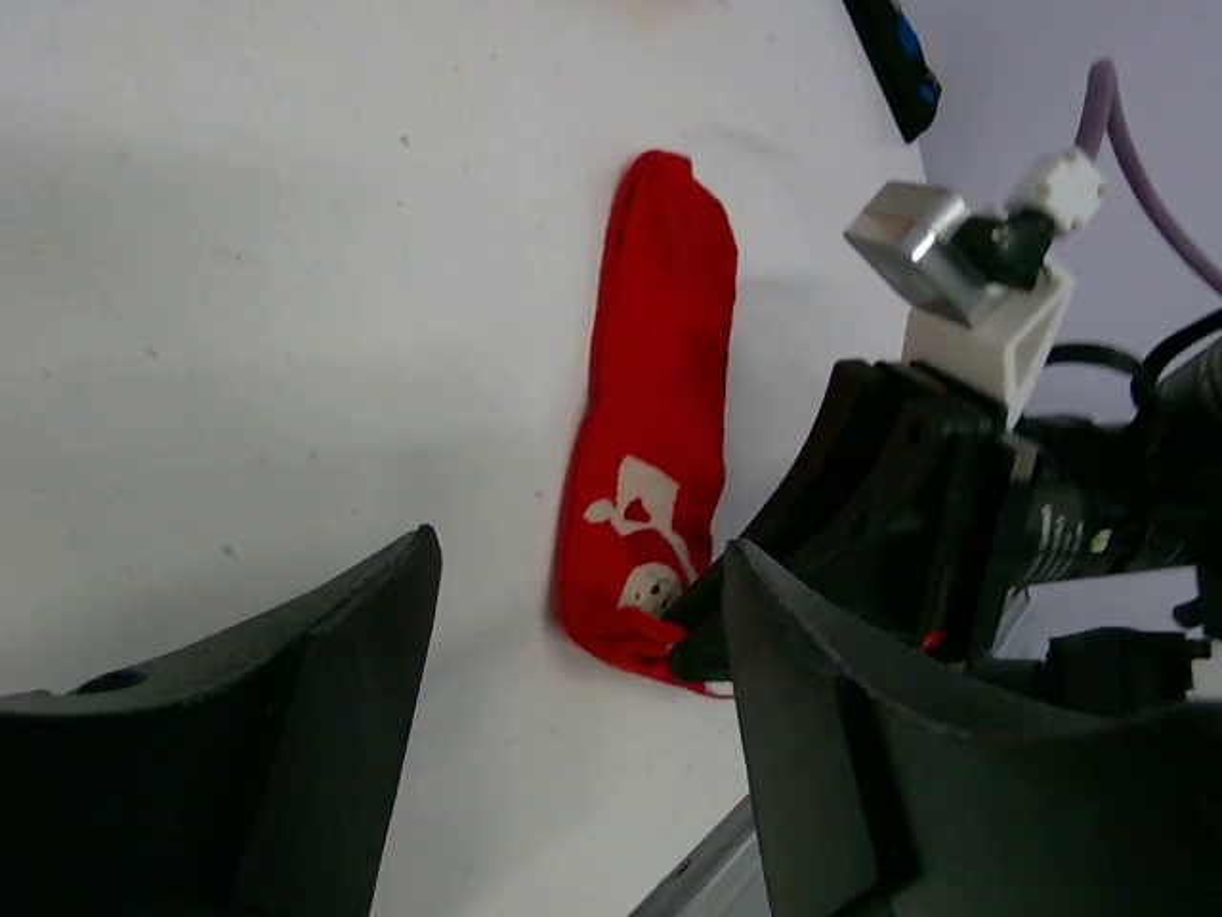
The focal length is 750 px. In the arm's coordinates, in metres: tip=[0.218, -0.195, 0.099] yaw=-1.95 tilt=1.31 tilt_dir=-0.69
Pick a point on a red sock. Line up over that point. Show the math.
Red sock: pixel (646, 472)
Going straight down, the gripper lands at: (342, 585)
Gap right in the image ≈ 0.119 m
Gap up in the image ≈ 0.056 m
Image right, in the arm's axes = (cos(yaw), sin(yaw)) = (cos(-1.95), sin(-1.95)) = (-0.370, -0.929)
Image up, in the arm's axes = (-sin(yaw), cos(yaw)) = (0.929, -0.370)
Move = gap right · image right + gap up · image up = 0.119 · (-0.370, -0.929) + 0.056 · (0.929, -0.370) = (0.008, -0.131) m
Target = tip + move = (0.218, -0.195) + (0.008, -0.131) = (0.226, -0.326) m
Length of the move = √(0.008² + (-0.131)²) = 0.131 m
Lined up before moving (within 0.02 m)? 0.131 ≥ 0.02, so no
